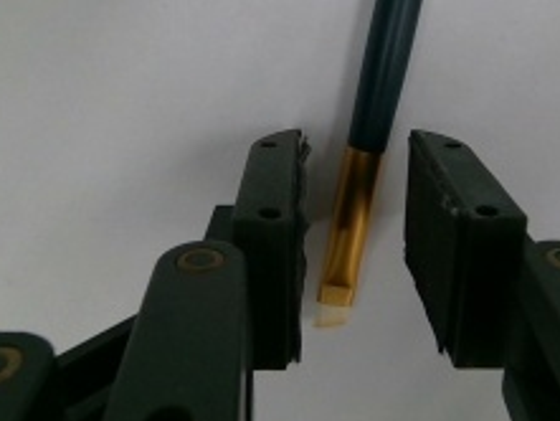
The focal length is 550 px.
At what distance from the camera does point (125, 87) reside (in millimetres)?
103

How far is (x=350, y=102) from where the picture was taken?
4.19 inches

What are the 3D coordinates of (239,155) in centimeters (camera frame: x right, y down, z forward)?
(-0.8, -1.1, 11.0)

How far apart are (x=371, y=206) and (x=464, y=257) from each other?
0.038 m

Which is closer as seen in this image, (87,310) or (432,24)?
(432,24)

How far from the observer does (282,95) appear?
10.5cm

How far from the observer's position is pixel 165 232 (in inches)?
4.55

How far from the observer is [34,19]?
3.81 inches

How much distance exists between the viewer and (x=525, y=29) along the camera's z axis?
10.2 centimetres

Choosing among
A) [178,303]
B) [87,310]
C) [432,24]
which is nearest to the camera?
[178,303]

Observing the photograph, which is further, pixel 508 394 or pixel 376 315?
pixel 376 315

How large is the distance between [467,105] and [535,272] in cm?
5.1

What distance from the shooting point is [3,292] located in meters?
0.119

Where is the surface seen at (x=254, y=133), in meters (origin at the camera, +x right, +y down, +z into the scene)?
(-0.005, -0.015, 0.108)

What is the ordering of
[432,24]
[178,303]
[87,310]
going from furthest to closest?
1. [87,310]
2. [432,24]
3. [178,303]

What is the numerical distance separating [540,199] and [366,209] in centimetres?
4.2

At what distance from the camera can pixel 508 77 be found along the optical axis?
0.106 m

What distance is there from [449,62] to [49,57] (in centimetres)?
7.4

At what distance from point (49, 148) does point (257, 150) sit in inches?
1.69

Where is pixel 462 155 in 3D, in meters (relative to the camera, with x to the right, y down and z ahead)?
(0.030, -0.009, 0.088)

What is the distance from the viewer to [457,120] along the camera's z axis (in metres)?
0.109

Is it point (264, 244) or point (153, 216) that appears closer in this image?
point (264, 244)

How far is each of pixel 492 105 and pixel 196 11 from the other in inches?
2.40
